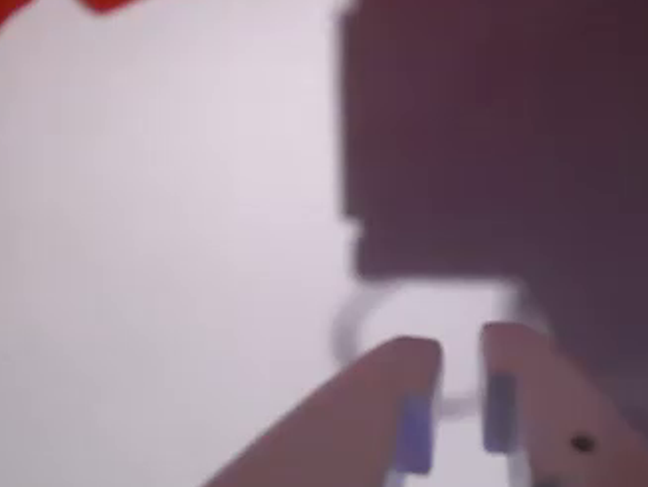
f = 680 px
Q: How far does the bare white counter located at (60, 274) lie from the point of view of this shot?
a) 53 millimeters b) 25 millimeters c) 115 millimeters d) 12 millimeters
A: c) 115 millimeters
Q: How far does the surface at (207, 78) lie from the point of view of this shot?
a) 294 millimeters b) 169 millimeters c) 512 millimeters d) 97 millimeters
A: d) 97 millimeters
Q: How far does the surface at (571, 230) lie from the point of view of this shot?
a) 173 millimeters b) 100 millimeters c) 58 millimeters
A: b) 100 millimeters
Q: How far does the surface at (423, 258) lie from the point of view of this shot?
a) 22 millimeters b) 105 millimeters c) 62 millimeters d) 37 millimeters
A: b) 105 millimeters
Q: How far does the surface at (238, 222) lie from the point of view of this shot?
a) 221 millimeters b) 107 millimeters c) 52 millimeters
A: b) 107 millimeters
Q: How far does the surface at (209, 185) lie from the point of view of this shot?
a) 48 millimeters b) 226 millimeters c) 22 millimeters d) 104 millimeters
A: d) 104 millimeters
